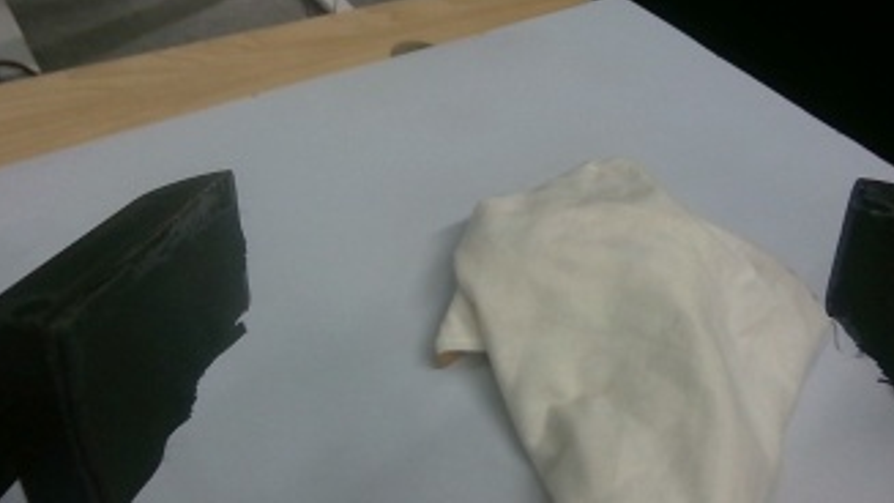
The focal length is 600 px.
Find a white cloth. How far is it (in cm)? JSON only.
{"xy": [643, 323], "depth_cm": 26.4}
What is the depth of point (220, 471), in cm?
22.2
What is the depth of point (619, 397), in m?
0.250
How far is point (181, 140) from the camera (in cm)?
33.7
